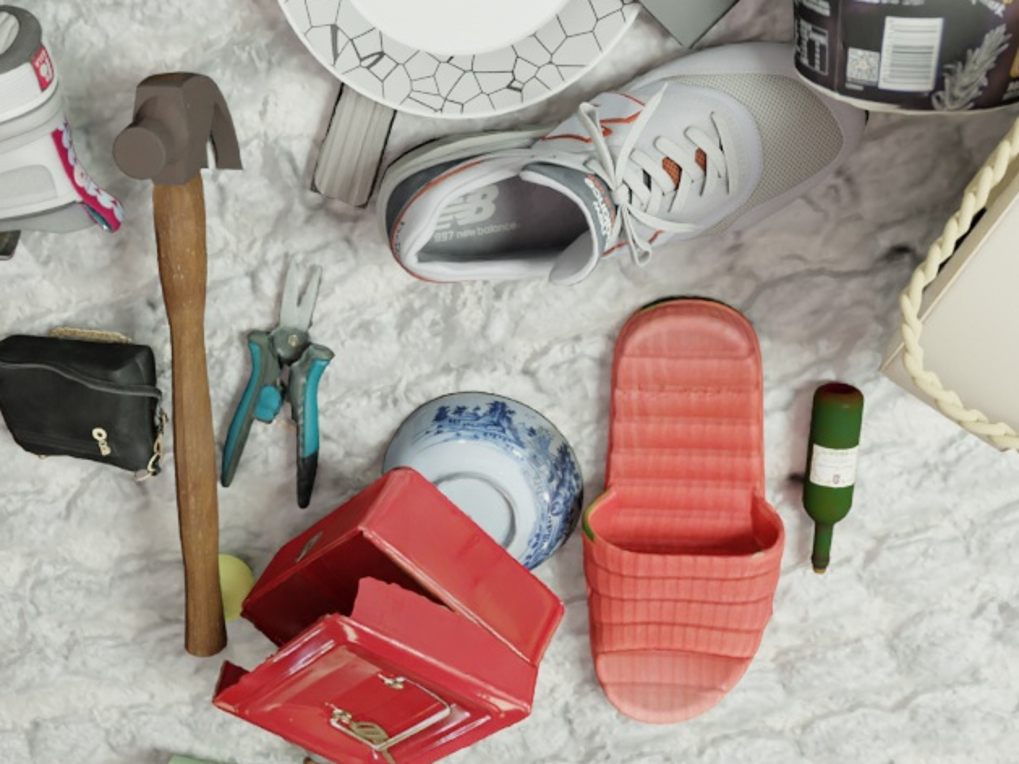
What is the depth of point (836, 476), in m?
0.758
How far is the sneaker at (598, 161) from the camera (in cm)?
69.0
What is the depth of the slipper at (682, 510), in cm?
78.3
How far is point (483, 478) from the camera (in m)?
0.789
